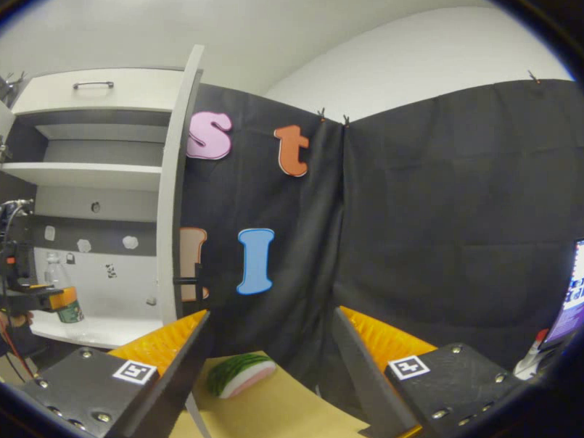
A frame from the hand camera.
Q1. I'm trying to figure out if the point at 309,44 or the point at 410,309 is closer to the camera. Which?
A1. the point at 410,309

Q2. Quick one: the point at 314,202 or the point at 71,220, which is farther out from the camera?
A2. the point at 314,202

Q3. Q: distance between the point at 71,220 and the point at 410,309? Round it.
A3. about 108 cm

